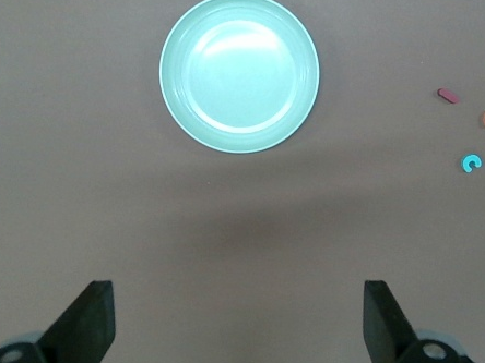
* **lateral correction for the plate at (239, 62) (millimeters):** 25 to the left
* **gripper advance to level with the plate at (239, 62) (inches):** 15
